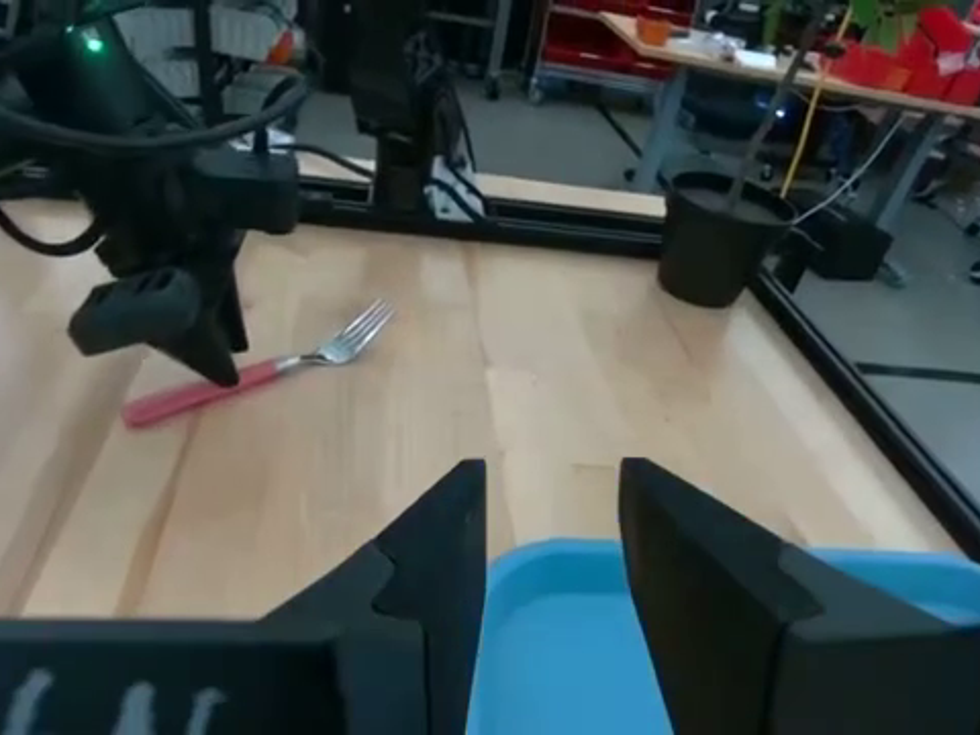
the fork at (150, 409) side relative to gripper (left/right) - Left
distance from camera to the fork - 39.1 cm
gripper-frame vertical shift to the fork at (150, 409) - Down by 10.1 cm
